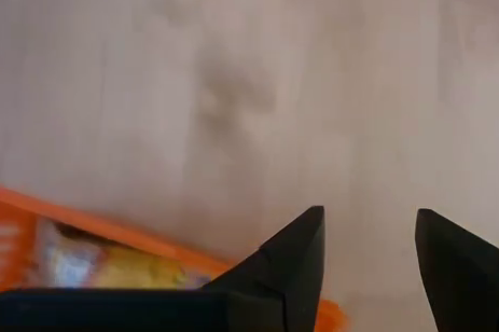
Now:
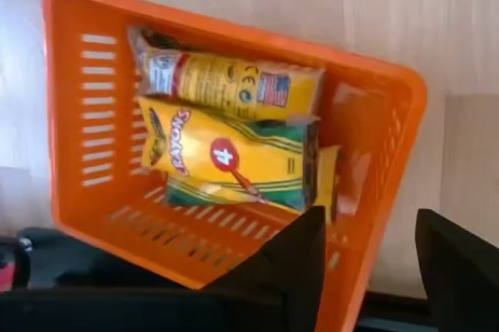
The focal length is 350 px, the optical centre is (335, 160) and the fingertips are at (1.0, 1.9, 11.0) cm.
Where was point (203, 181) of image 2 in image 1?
out of view
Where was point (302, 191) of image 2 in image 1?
out of view
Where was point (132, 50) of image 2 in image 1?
[38, 240]
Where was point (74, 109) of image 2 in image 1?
out of view
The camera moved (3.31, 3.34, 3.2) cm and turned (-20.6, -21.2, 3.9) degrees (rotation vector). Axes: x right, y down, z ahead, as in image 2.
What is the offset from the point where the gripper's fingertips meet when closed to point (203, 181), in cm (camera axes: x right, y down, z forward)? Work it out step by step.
Match in image 1: out of view, so can't triangulate
Depth ~ 16.4 cm
Right of the camera = (x - centre x) * depth / focal length = (203 - 335) * 16.4 / 350 = -6.2 cm
Down from the camera = (y - centre y) * depth / focal length = (181 - 160) * 16.4 / 350 = 1.0 cm
From the fingertips = (right, down, depth) - fingertips = (-6.2, 1.0, 16.4) - (1.0, 1.9, 11.0) = (-7.2, -0.9, 5.4) cm
If I closed now, would that point be between the fingertips? no
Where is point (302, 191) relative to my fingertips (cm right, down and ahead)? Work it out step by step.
Match in image 1: out of view, so can't triangulate
Depth ~ 14.9 cm
Right of the camera = (x - centre x) * depth / focal length = (302 - 335) * 14.9 / 350 = -1.4 cm
Down from the camera = (y - centre y) * depth / focal length = (191 - 160) * 14.9 / 350 = 1.3 cm
From the fingertips = (right, down, depth) - fingertips = (-1.4, 1.3, 14.9) - (1.0, 1.9, 11.0) = (-2.4, -0.6, 3.9) cm
If I closed now, would that point be between the fingertips? no
